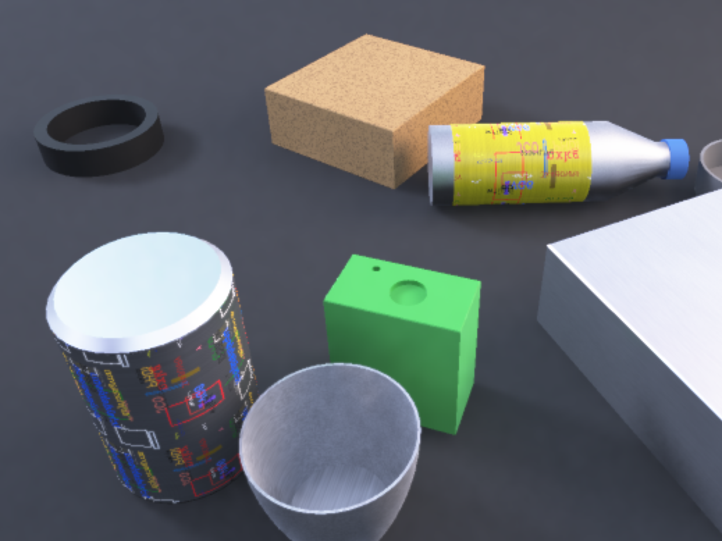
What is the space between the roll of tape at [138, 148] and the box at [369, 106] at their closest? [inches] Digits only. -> 3.6
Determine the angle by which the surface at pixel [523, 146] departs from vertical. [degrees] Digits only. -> 56
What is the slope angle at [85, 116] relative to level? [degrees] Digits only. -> 90
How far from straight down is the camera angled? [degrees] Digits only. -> 50
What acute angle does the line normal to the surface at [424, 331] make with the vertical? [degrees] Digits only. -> 89
